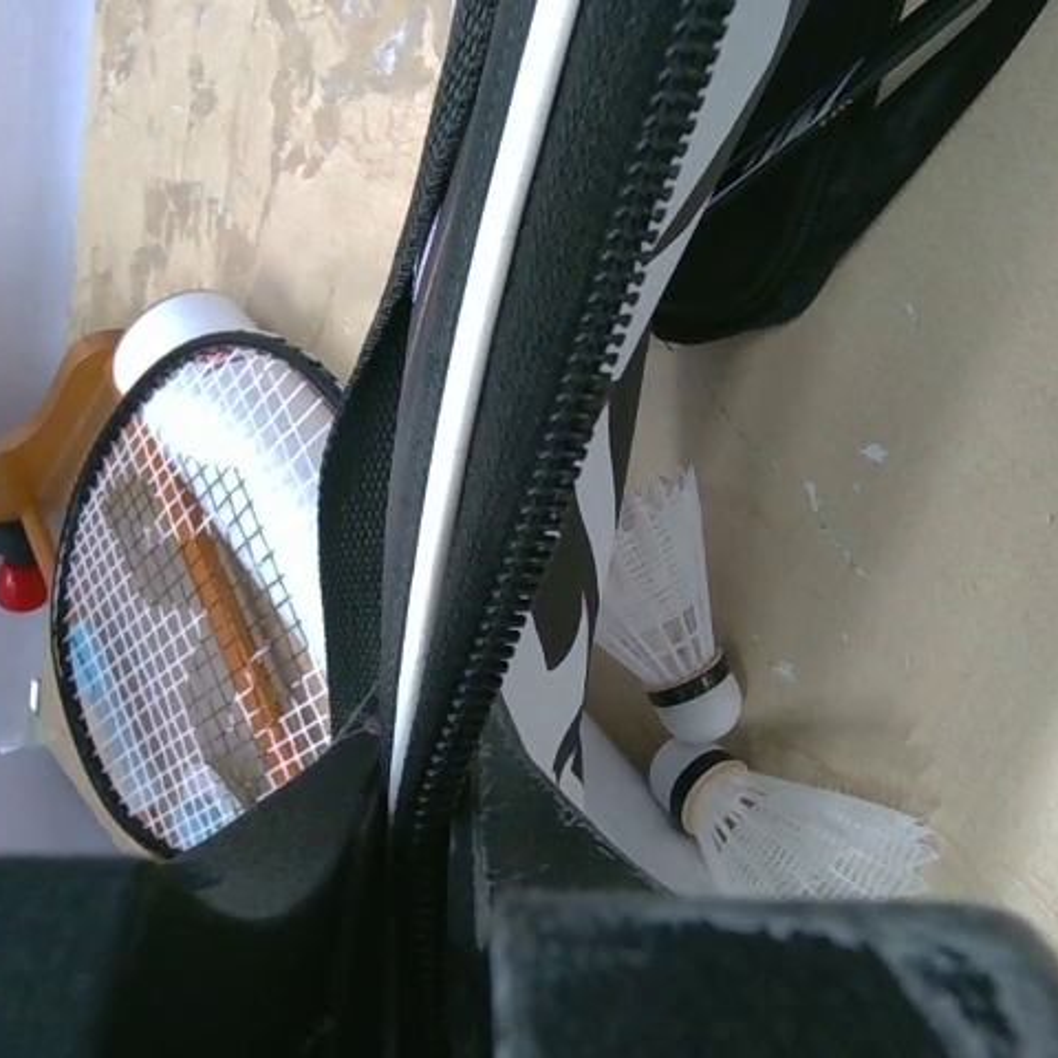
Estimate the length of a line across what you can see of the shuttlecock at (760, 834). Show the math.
Physical size ≈ 8.0 cm
Edge pixels: (656, 797), (924, 892)
Apparent size = √((924 − 656)² + (892 − 797)²) = 284 px
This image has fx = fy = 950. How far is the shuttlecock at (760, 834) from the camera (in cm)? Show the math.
Distance = focal length × physical size / apparent size = 950 × 8.0 / 284 = 26.8 cm
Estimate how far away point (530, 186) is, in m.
0.070
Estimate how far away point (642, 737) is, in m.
0.320
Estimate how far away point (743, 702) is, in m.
0.296
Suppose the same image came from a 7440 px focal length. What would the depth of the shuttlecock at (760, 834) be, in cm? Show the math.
Distance = focal length × physical size / apparent size = 7440 × 8.0 / 284 = 209.6 cm
